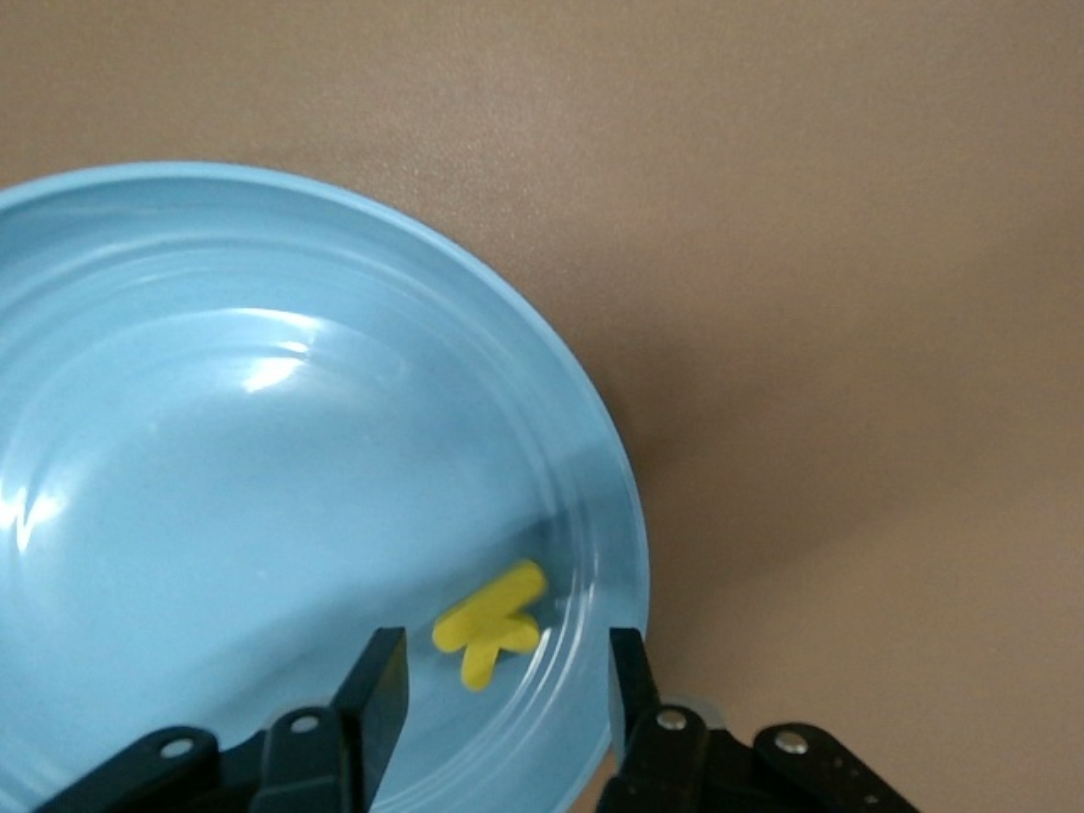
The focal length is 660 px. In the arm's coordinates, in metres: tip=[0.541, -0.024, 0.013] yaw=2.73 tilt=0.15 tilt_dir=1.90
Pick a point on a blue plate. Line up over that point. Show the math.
Blue plate: at (292, 424)
Spot straight below the gripper: (505, 649)
Offset right in the image ≈ -0.051 m
Offset up in the image ≈ 0.060 m
Image right, in the arm's axes = (cos(yaw), sin(yaw)) = (cos(2.73), sin(2.73)) = (-0.916, 0.400)
Image up, in the arm's axes = (-sin(yaw), cos(yaw)) = (-0.400, -0.916)
Move = offset right × image right + offset up × image up = -0.051 × (-0.916, 0.400) + 0.060 × (-0.400, -0.916) = (0.023, -0.075) m
New position = tip + move = (0.541, -0.024) + (0.023, -0.075) = (0.564, -0.099) m
Length of the move = √(0.023² + (-0.075)²) = 0.078 m
Lined up to begin with (within 0.02 m)? 0.078 ≥ 0.02, so no
